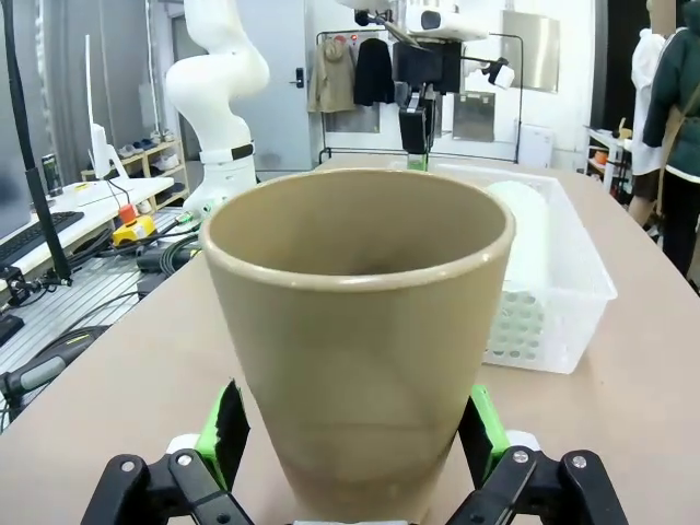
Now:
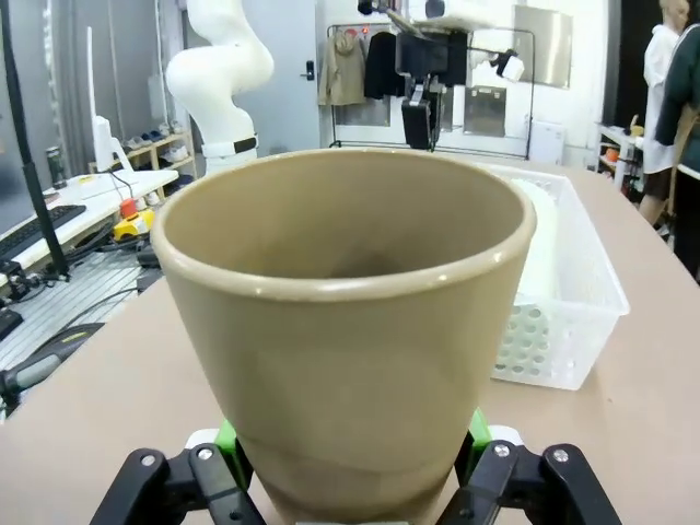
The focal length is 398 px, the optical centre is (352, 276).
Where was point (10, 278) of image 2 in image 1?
[10, 283]
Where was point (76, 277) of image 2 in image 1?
[76, 282]
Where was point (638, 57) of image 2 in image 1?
[625, 59]
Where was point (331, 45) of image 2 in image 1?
[321, 52]
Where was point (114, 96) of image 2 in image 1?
[106, 104]
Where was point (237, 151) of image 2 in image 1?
[235, 158]
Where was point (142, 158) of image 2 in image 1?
[134, 166]
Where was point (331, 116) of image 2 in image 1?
[321, 123]
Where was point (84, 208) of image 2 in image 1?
[82, 214]
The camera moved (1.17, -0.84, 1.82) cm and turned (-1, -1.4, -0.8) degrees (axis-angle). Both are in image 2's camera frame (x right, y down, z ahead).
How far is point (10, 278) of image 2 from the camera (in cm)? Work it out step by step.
Match in image 1: (10, 283)
Lens distortion: too large to triangulate
Depth ≈ 57.6 cm
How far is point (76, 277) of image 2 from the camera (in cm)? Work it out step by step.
Match in image 1: (76, 282)
Lens distortion: too large to triangulate
Depth ≈ 68.5 cm
